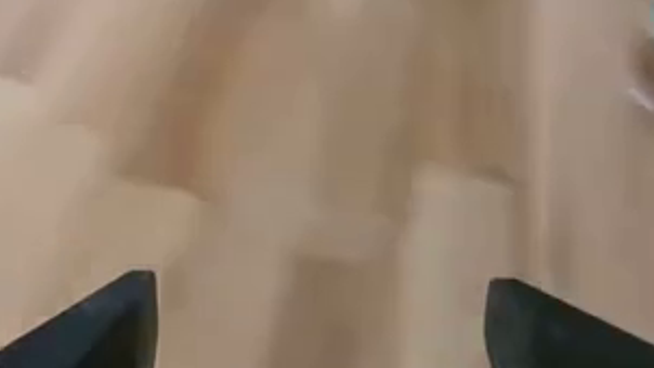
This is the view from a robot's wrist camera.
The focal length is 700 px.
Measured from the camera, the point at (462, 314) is 25.3 cm away.
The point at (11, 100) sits 30.7 cm from the camera.
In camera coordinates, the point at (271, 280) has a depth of 25.8 cm.
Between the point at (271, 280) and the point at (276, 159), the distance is 5.8 cm.
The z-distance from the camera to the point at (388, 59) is 33.2 cm.
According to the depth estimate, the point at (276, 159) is 29.3 cm from the camera.
